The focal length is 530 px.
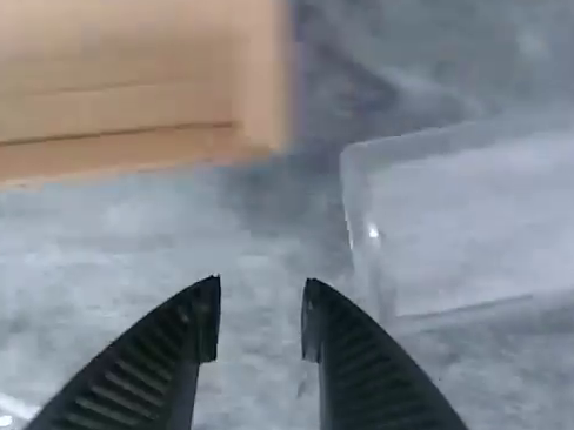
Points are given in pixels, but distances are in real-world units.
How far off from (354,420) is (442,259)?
0.063 metres

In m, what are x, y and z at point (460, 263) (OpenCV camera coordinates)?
(0.046, 0.013, 0.142)

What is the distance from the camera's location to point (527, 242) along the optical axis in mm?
140

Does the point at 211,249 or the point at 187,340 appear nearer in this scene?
the point at 187,340

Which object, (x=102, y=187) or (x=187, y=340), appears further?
(x=102, y=187)

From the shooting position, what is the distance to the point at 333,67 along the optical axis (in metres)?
0.128

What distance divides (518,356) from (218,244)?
3.49 inches

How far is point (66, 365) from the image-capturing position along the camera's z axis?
15.3cm

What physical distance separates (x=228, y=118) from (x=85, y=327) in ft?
0.234

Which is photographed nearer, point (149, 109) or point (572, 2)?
point (572, 2)

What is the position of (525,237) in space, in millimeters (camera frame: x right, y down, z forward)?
(62, 6, 139)

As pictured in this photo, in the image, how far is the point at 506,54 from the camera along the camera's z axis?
0.415 feet

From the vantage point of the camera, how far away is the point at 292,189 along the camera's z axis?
13.7 cm

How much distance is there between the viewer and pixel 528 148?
0.436 feet

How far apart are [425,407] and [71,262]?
0.329 ft

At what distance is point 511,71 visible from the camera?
128 millimetres

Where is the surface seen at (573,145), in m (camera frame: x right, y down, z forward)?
(0.071, -0.017, 0.132)

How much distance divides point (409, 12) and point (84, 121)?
0.297 feet

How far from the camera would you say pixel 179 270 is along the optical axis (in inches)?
5.67

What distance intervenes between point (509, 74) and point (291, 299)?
0.079 meters

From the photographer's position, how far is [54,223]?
0.464 feet
